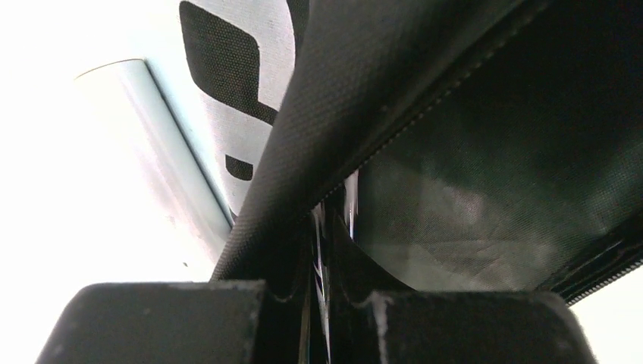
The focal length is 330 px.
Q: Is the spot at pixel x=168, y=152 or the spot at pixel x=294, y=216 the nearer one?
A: The spot at pixel x=294, y=216
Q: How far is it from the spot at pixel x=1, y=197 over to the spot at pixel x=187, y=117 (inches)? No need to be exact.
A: 10 inches
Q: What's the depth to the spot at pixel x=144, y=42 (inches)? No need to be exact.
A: 12 inches
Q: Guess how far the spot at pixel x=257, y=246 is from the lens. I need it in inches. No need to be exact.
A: 4 inches
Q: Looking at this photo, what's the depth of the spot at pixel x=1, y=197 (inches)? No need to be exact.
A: 15 inches
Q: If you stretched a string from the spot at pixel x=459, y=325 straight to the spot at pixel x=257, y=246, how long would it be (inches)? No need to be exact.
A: 3 inches
